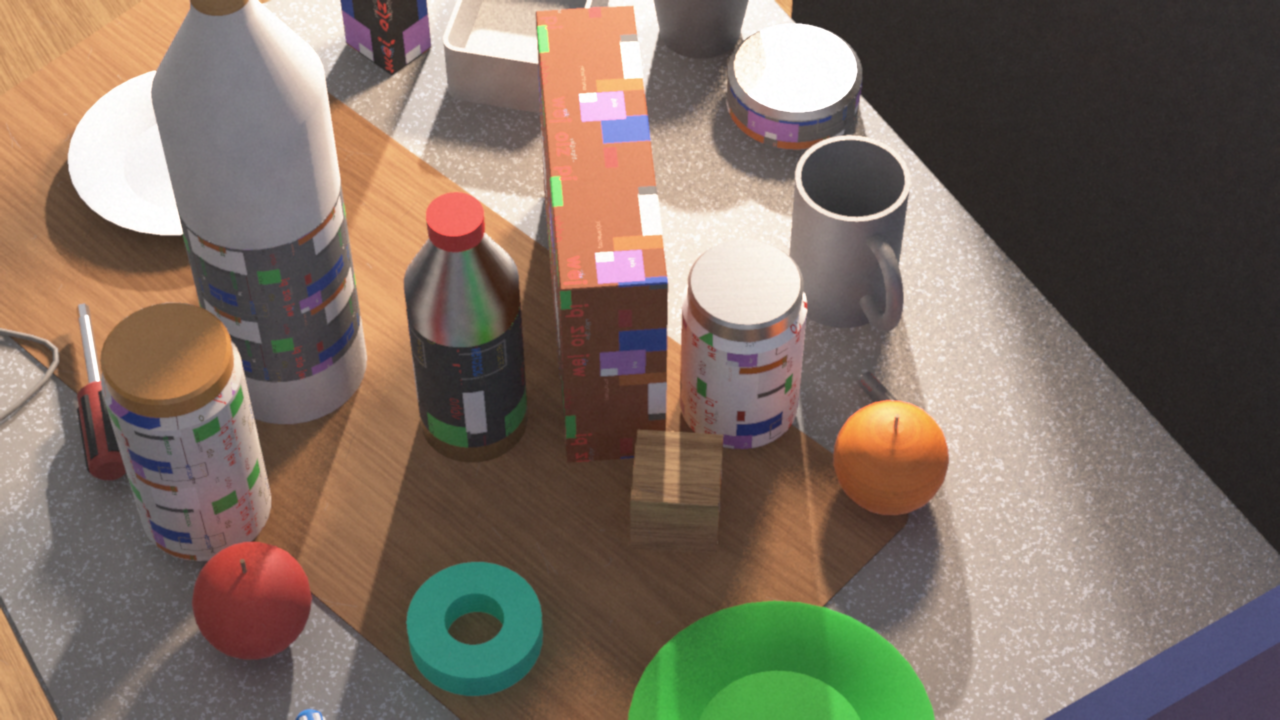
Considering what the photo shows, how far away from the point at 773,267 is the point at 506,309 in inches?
5.84

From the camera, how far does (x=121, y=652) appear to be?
4.119ft

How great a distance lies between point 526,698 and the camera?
1236mm

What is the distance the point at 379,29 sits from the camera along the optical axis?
4.890 ft

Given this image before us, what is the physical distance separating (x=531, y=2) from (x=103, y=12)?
145.5 centimetres

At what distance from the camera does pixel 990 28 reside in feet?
5.343

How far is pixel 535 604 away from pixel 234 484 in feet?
0.565

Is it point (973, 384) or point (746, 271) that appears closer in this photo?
point (746, 271)

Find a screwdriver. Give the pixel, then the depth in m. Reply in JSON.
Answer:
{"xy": [95, 412], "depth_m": 1.321}

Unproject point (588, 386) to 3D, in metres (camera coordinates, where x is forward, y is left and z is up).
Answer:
(1.273, 0.028, -0.014)

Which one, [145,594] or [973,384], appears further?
[973,384]

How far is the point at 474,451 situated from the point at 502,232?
0.173 m

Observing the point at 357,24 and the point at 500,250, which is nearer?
the point at 500,250

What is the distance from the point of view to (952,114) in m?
1.729

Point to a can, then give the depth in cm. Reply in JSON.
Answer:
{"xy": [793, 86], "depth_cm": 146.4}

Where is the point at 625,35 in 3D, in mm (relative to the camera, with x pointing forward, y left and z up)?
(1318, 8, 183)

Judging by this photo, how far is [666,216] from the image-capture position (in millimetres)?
1445

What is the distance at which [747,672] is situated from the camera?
124.0 cm

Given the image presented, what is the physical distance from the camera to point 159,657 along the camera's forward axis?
1.254 meters
